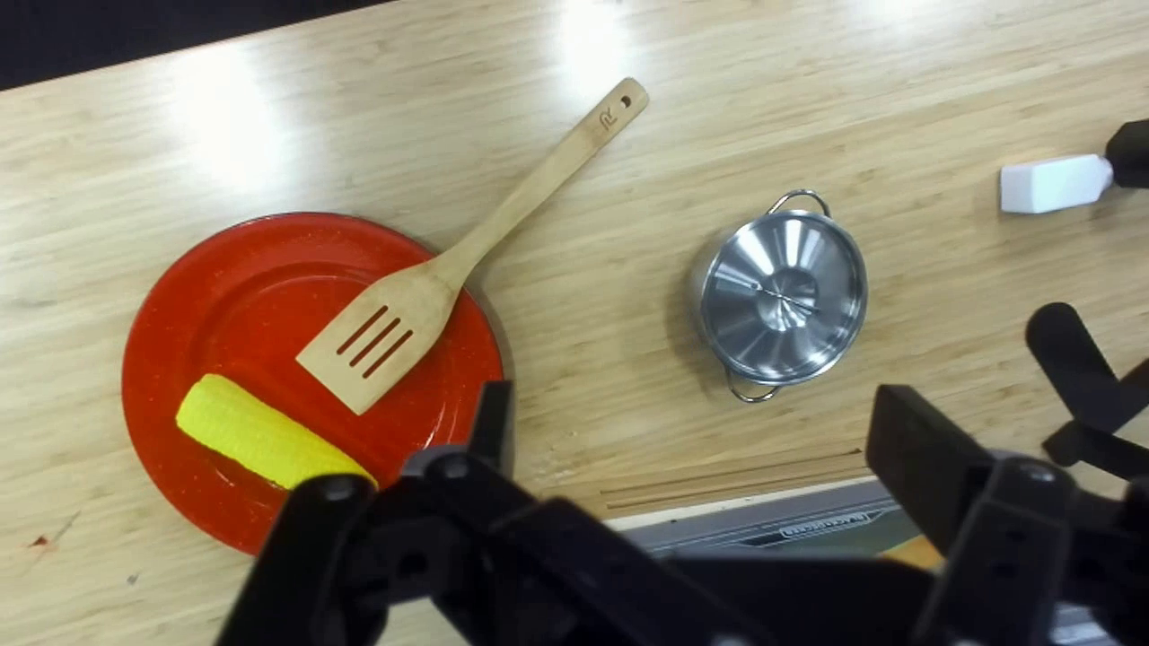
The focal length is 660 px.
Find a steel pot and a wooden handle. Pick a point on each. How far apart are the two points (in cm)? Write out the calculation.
Steel pot: at (779, 267), depth ~ 44.3 cm
Wooden handle: at (620, 106), depth ~ 45.4 cm
Difference across the image ~ 15.4 cm
Depth difference = 45.4 - 44.3 = 1.1 cm
Total distance = sqrt(difference across the image**2 + depth difference**2) = sqrt(15.4**2 + 1.1**2) = 15.4 cm
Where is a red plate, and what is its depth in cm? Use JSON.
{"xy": [257, 288], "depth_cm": 45.0}
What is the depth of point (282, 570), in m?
0.090
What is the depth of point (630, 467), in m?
0.524
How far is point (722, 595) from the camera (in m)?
0.086
